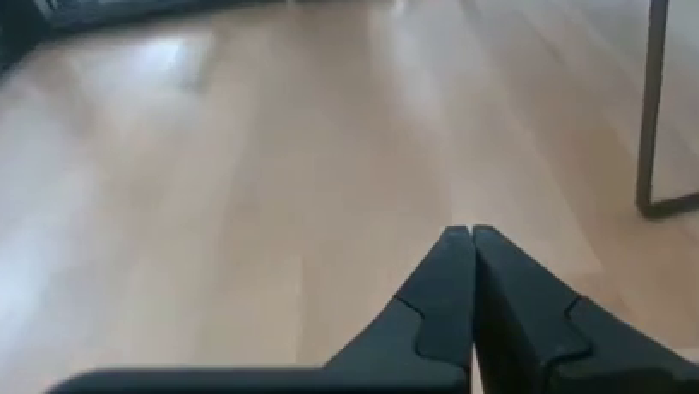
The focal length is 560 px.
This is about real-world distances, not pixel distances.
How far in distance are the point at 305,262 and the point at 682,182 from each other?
202 millimetres

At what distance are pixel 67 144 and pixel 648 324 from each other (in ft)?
1.382

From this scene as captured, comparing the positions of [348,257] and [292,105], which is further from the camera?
[292,105]

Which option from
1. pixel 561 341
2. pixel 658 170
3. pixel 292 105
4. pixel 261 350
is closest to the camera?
pixel 561 341

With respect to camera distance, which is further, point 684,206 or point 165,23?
point 165,23

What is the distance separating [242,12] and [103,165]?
28.3 centimetres

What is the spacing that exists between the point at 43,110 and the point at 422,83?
33.3 centimetres

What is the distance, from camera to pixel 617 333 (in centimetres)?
6.2

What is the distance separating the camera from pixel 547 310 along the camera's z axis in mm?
68

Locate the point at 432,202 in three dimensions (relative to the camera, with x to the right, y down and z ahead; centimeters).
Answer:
(4.7, 0.3, 30.4)

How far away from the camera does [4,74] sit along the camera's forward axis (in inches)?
24.00

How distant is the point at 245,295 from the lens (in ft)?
0.925

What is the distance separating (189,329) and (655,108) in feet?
0.776

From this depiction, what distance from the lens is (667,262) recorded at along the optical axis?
0.775 ft

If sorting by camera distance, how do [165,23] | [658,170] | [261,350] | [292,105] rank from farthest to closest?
[165,23], [292,105], [658,170], [261,350]

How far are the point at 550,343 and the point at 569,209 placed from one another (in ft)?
0.766

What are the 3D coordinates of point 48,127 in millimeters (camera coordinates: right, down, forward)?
(-242, -57, 482)

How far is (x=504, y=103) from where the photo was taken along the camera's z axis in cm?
36.8

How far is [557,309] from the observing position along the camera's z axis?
2.70 inches

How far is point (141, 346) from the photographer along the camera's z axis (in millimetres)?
272

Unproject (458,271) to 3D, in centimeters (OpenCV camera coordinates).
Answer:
(1.6, 1.1, 8.2)

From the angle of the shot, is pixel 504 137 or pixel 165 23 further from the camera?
pixel 165 23

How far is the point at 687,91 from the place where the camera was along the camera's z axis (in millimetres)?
334
